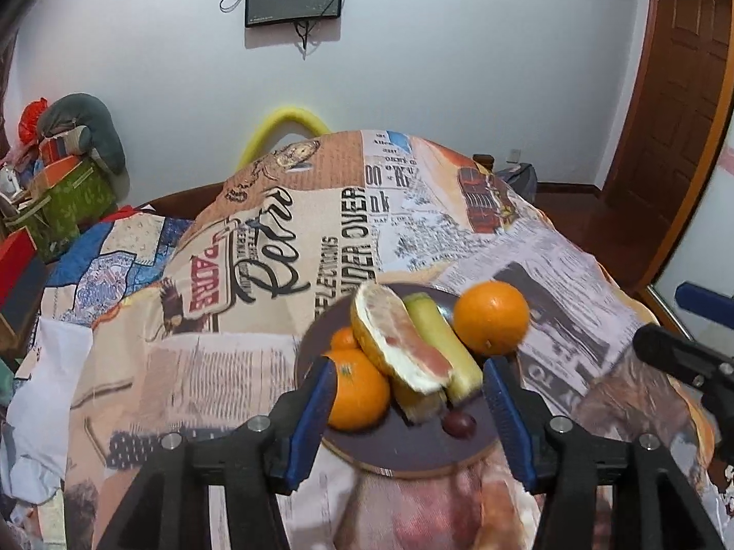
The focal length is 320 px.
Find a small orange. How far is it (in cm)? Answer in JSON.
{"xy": [492, 314], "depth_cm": 24.4}
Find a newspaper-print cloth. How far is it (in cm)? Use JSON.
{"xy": [326, 214], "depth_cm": 48.9}
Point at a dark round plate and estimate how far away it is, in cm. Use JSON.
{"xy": [395, 448], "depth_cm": 21.4}
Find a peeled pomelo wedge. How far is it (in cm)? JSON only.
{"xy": [386, 335], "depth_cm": 22.4}
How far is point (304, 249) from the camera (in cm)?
42.8
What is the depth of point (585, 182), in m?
2.076
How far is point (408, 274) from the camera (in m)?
0.386
